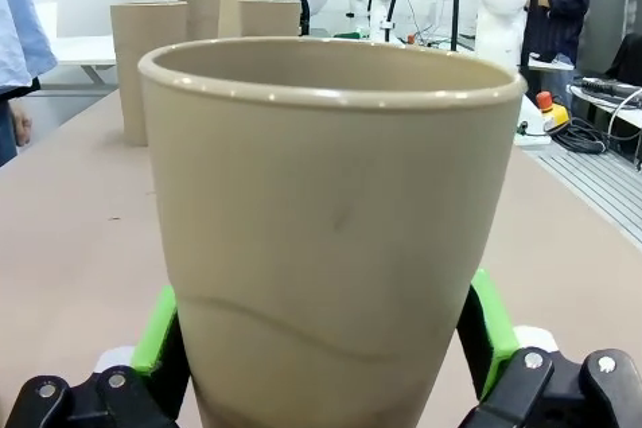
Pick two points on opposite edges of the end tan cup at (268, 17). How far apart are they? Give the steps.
Physical size ≈ 7.9 cm
Edge pixels: (239, 17), (299, 18)
Apparent size = √((299 - 239)² + (18 - 17)²) = 60 px
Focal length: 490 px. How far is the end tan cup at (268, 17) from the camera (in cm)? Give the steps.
Distance = focal length · physical size / apparent size = 490 · 7.9 / 60 = 64.5 cm
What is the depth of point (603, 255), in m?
0.318
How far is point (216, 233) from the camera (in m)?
0.074
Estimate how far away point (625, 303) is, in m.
0.256
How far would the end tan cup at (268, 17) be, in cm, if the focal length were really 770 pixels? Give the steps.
Distance = focal length · physical size / apparent size = 770 · 7.9 / 60 = 101.4 cm
